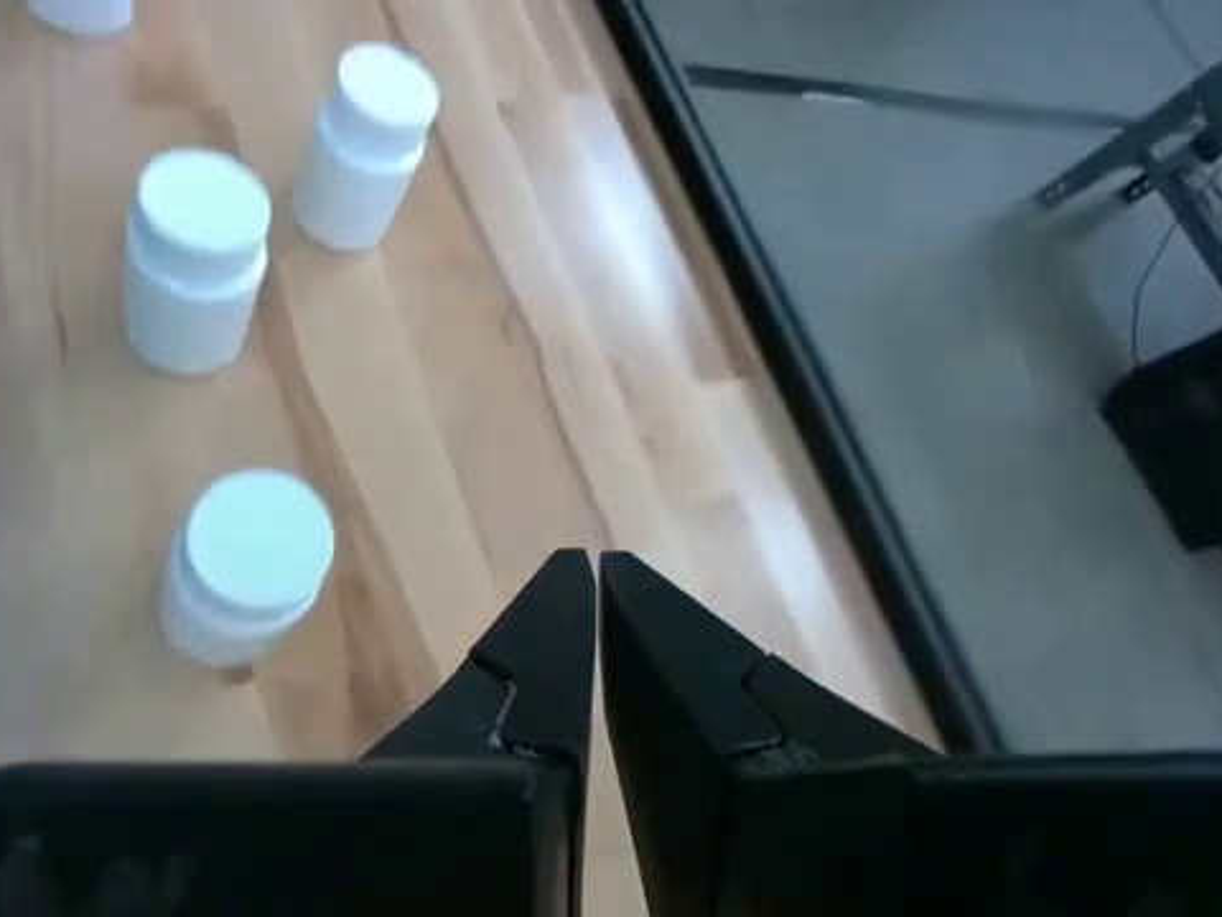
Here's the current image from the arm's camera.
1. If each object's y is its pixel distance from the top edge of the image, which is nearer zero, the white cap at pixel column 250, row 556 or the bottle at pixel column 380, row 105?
The bottle
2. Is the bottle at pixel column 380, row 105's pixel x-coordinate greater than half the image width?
No
